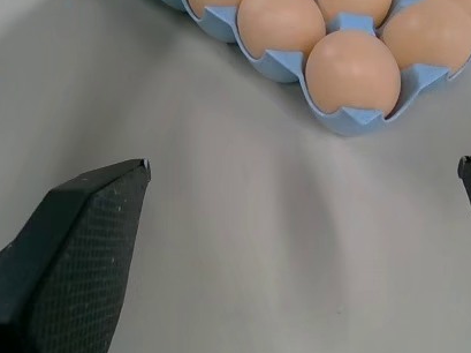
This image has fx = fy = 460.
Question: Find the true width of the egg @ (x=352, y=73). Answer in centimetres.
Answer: I'd put it at 4.3 centimetres.

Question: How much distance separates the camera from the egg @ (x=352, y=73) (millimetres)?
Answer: Approximately 198 millimetres.

